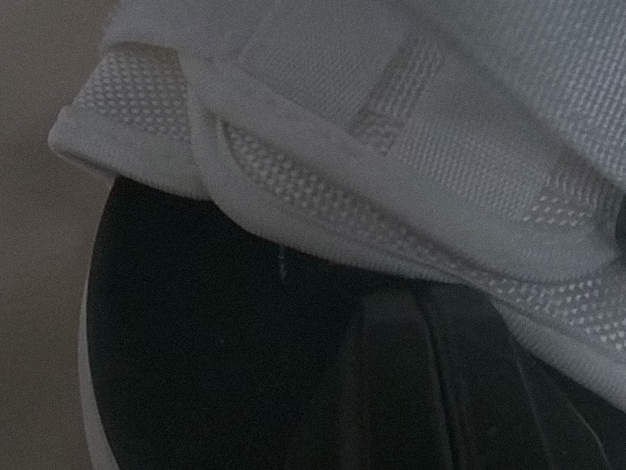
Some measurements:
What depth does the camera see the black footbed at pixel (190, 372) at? The black footbed at pixel (190, 372) sits about 9.2 centimeters away.
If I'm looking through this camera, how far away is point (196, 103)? Close to 9.4 centimeters.
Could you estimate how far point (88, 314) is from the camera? The camera is 9.9 centimeters from point (88, 314).
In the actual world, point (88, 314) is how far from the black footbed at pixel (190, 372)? About 1.9 centimeters apart.
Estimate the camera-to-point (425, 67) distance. Around 9.1 centimeters.
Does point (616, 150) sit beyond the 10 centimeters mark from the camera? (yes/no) no
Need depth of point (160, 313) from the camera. Somewhere near 9.6 centimeters.
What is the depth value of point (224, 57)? Approximately 9.2 centimeters.
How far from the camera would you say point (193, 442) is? The depth is 8.7 centimeters.
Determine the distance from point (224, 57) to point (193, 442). That's roughly 5.2 centimeters.
